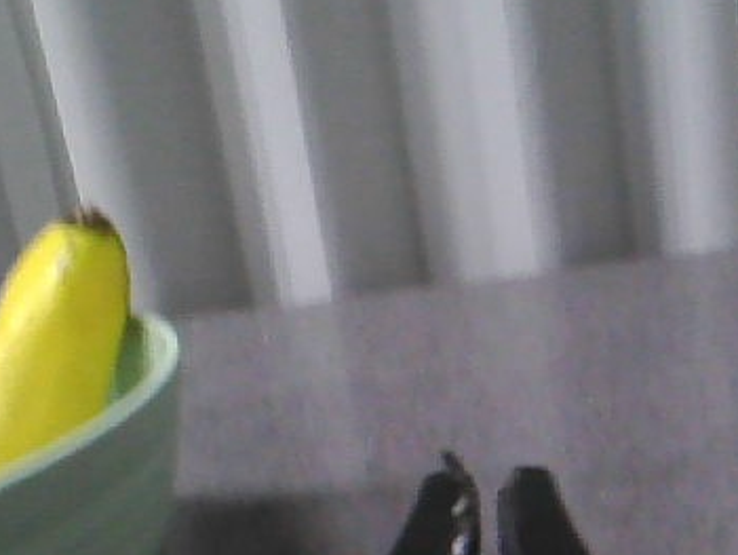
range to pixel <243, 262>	0.751 meters
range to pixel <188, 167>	0.725 meters
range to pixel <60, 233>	0.341 meters
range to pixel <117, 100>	0.702 meters
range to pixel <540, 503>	0.101 meters
